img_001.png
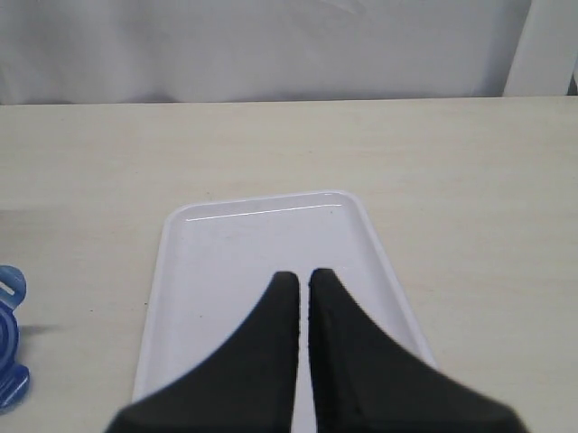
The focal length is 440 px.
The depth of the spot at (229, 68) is 630 mm.
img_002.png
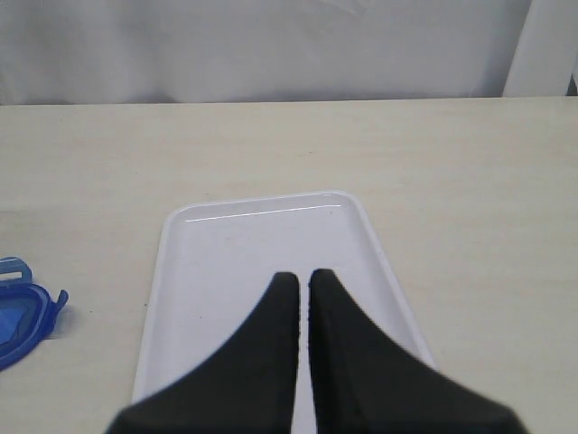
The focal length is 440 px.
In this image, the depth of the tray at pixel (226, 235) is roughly 417 mm.
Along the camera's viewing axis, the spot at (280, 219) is 436 mm out.
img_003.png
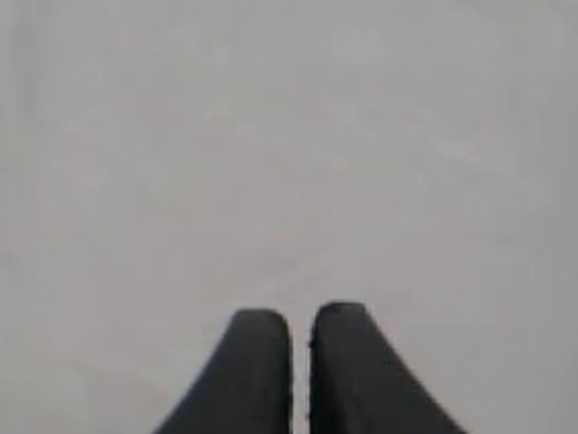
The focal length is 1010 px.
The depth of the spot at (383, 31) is 748 mm.
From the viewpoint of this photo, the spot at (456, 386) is 777 mm away.
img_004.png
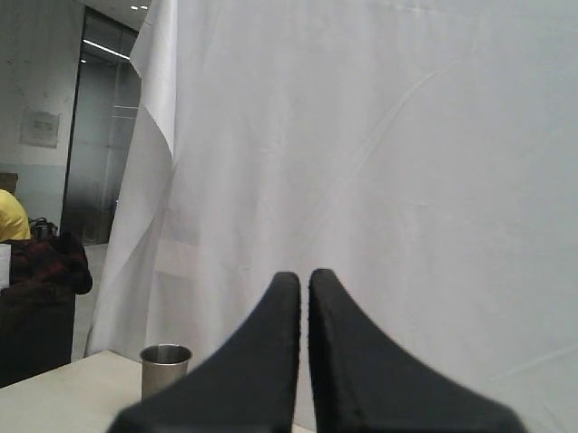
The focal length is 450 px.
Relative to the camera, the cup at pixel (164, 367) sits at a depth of 789 mm.
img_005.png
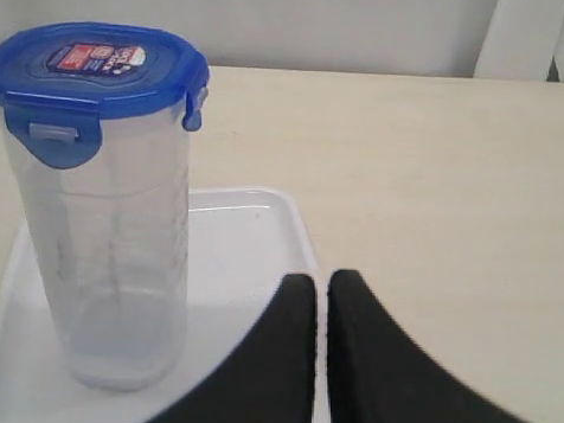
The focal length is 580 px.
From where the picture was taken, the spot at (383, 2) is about 672 mm away.
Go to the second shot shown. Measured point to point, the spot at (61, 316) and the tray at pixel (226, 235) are 147 mm apart.
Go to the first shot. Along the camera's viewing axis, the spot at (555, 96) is 647 mm out.
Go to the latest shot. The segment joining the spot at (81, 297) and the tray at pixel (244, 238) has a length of 166 mm.
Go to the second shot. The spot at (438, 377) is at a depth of 66 mm.
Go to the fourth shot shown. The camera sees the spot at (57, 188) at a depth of 5132 mm.
